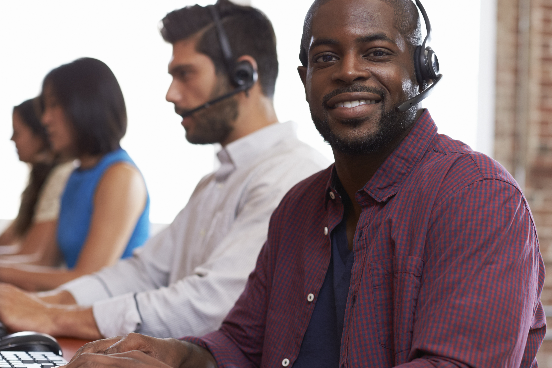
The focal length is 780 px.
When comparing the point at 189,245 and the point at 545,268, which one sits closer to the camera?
the point at 189,245

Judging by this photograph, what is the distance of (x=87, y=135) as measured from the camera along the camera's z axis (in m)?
3.10

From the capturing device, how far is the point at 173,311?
1844 millimetres

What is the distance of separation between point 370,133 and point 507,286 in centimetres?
43

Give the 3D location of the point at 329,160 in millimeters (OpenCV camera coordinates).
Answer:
(191, -85, 2810)

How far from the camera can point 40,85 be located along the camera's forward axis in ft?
12.7

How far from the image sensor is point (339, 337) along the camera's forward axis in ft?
4.39

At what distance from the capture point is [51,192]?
3.59 meters

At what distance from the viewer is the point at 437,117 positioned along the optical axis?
412 centimetres

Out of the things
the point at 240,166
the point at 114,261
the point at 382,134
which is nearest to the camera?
the point at 382,134

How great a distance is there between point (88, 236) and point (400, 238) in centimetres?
186

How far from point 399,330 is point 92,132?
85.5 inches

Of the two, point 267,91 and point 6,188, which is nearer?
point 267,91

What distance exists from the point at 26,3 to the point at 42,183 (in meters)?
0.90

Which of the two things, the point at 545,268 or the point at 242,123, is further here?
the point at 545,268

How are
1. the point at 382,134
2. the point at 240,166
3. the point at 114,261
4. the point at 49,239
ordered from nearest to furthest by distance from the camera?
the point at 382,134 < the point at 240,166 < the point at 114,261 < the point at 49,239

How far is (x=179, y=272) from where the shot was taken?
7.52 ft

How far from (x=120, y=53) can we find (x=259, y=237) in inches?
88.0

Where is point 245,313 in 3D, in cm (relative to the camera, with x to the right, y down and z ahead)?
(-6, 25, 152)

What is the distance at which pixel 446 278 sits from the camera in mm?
1102

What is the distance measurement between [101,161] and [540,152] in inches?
87.6

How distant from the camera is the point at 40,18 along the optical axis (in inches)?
153

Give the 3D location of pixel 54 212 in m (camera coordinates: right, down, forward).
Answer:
(-0.98, 0.13, 3.52)
